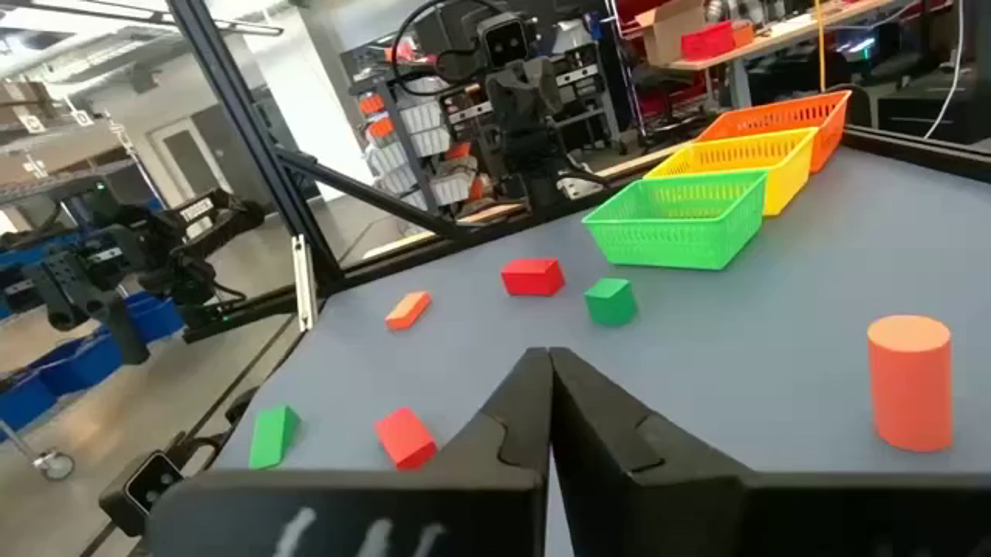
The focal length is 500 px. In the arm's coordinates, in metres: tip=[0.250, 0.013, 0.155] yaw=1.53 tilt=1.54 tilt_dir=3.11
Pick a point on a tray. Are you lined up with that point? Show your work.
Tray: at (728, 177)
Spot straight below the gripper: below the picture
Gap right in the picture: about 0.186 m
Gap up in the picture: about 0.388 m
Picture right, in the arm's axes = (cos(yaw), sin(yaw)) = (cos(1.53), sin(1.53)) = (0.041, 0.999)
Picture up, in the arm's axes = (-sin(yaw), cos(yaw)) = (-0.999, 0.041)
Move = gap right * picture right + gap up * picture up = 0.186 * (0.041, 0.999) + 0.388 * (-0.999, 0.041) = (-0.380, 0.202) m
Target = tip + move = (0.250, 0.013) + (-0.380, 0.202) = (-0.130, 0.215) m
Length of the move = sqrt((-0.380)^2 + 0.202^2) = 0.430 m
Lined up (within 0.02 m)? 0.430 >= 0.02, so no
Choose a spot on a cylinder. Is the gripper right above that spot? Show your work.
Cylinder: at (909, 381)
Spot straight below the gripper: below the picture
Gap right in the picture: about 0.132 m
Gap up in the picture: about 0.082 m
Picture right, in the arm's axes = (cos(yaw), sin(yaw)) = (cos(1.53), sin(1.53)) = (0.041, 0.999)
Picture up, in the arm's axes = (-sin(yaw), cos(yaw)) = (-0.999, 0.041)
Move = gap right * picture right + gap up * picture up = 0.132 * (0.041, 0.999) + 0.082 * (-0.999, 0.041) = (-0.077, 0.135) m
Target = tip + move = (0.250, 0.013) + (-0.077, 0.135) = (0.173, 0.148) m
Length of the move = sqrt((-0.077)^2 + 0.135^2) = 0.155 m
Lined up (within 0.02 m)? 0.155 >= 0.02, so no
